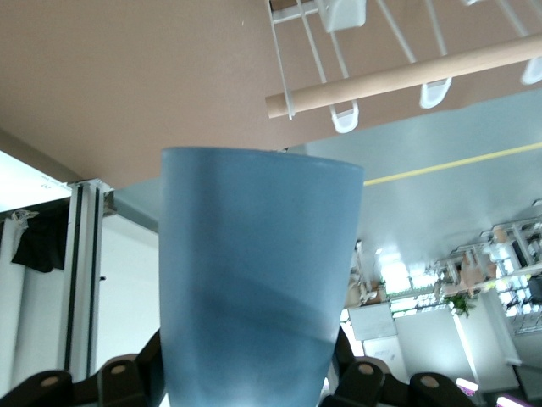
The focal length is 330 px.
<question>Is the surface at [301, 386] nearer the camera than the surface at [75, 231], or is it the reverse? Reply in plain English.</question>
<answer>Comparing the surface at [301, 386] and the surface at [75, 231], the smaller distance from the camera belongs to the surface at [301, 386].</answer>
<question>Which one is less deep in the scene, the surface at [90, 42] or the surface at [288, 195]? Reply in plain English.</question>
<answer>When the surface at [90, 42] and the surface at [288, 195] are compared by distance to the camera, the closer is the surface at [288, 195].</answer>
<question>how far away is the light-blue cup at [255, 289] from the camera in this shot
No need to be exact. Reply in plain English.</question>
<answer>The camera is separated from the light-blue cup at [255, 289] by 0.10m.</answer>
